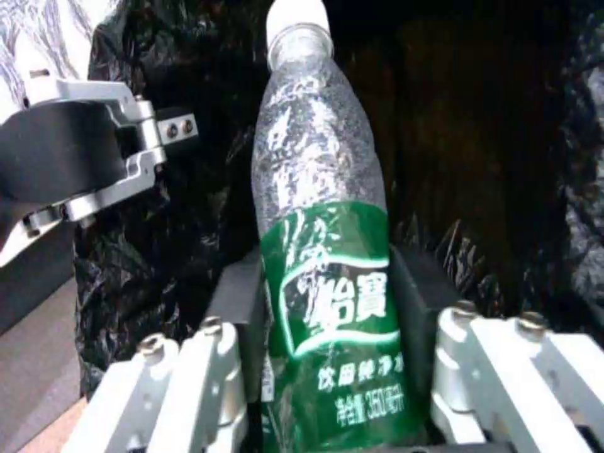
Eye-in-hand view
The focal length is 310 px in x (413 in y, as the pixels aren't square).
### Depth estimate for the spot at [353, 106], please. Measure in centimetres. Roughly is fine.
about 12 centimetres

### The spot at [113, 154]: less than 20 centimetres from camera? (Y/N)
Y

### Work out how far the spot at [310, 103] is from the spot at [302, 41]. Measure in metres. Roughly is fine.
about 0.03 metres

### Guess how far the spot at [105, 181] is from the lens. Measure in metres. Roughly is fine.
about 0.14 metres

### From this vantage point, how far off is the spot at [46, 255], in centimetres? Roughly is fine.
about 44 centimetres

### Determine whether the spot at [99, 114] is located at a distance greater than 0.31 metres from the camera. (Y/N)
N

